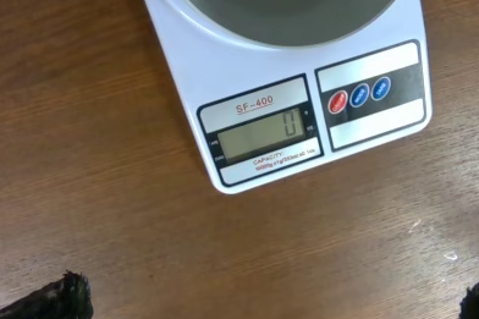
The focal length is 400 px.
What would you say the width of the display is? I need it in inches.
Around 0.8 in
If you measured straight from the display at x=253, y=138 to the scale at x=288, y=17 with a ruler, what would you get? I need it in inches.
Around 3.0 in
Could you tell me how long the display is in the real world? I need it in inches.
Around 2.0 in
